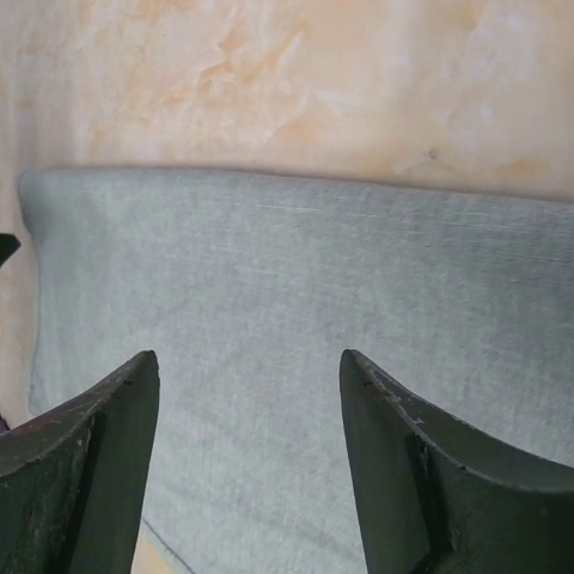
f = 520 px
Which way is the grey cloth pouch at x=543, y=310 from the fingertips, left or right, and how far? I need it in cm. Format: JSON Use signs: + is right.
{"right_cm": 9.0}
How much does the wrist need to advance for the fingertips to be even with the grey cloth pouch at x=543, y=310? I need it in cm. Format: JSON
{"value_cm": 1.6}
